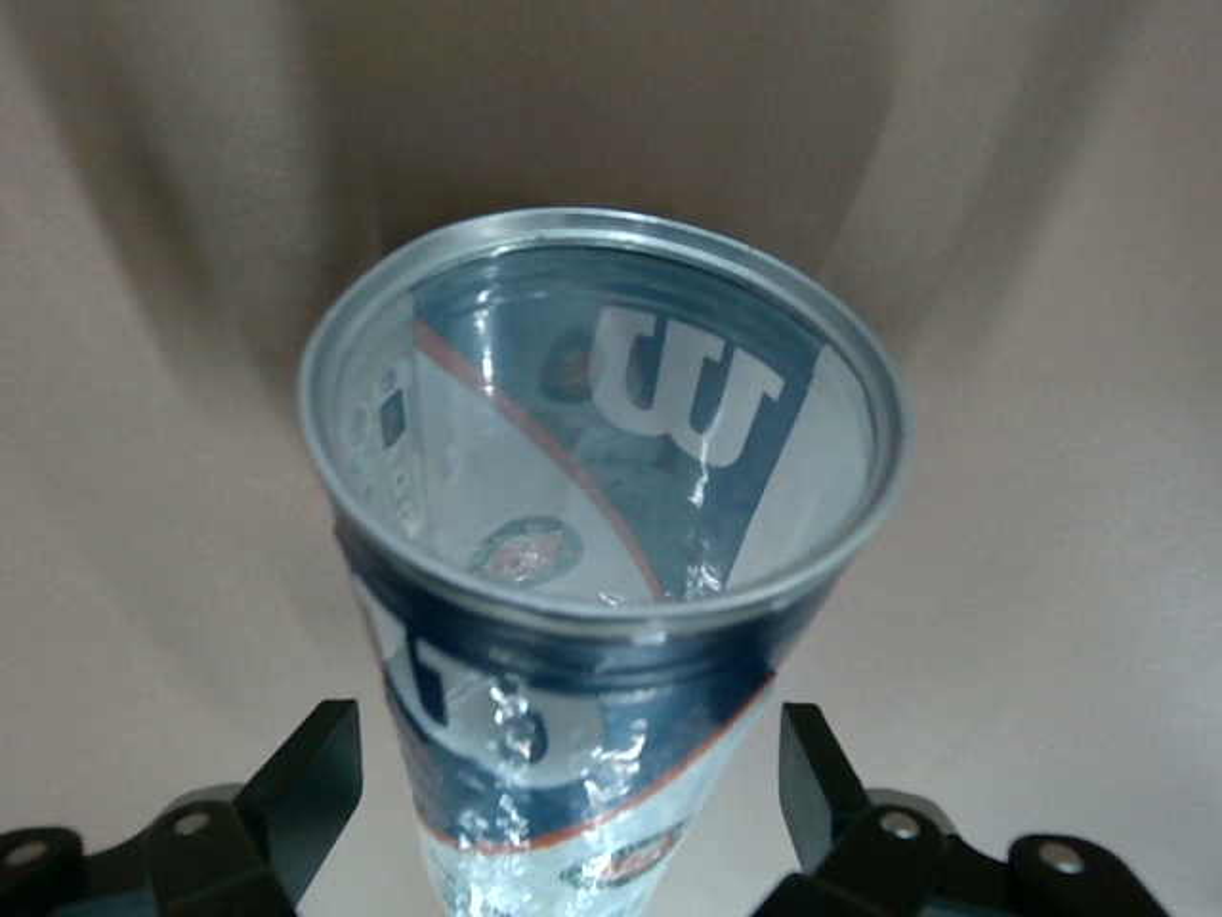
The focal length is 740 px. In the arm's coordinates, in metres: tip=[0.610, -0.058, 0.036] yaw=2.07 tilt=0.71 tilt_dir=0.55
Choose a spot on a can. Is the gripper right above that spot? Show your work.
Can: at (608, 440)
Going straight down, the gripper lands at: (568, 582)
Gap right in the picture ≈ 0.011 m
Gap up in the picture ≈ 0.054 m
Picture right, in the arm's axes = (cos(yaw), sin(yaw)) = (cos(2.07), sin(2.07)) = (-0.479, 0.878)
Picture up, in the arm's axes = (-sin(yaw), cos(yaw)) = (-0.878, -0.479)
Move = gap right * picture right + gap up * picture up = 0.011 * (-0.479, 0.878) + 0.054 * (-0.878, -0.479) = (-0.053, -0.016) m
New position = tip + move = (0.610, -0.058) + (-0.053, -0.016) = (0.557, -0.074) m
Length of the move = sqrt((-0.053)^2 + (-0.016)^2) = 0.055 m
Lined up (within 0.02 m)? 0.055 >= 0.02, so no
